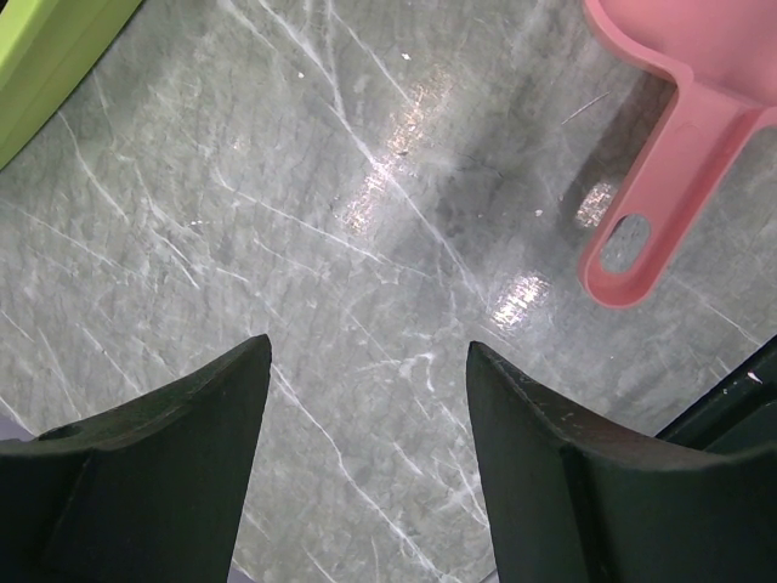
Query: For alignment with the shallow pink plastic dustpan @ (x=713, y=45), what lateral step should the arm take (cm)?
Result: right 12.6 centimeters
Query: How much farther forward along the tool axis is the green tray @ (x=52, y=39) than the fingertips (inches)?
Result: about 4.3 inches
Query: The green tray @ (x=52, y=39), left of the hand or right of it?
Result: left
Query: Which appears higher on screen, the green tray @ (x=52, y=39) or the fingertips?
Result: the green tray @ (x=52, y=39)
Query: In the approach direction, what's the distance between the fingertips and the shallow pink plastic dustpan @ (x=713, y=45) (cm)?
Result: about 10.4 centimeters
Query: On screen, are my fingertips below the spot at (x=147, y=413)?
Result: no
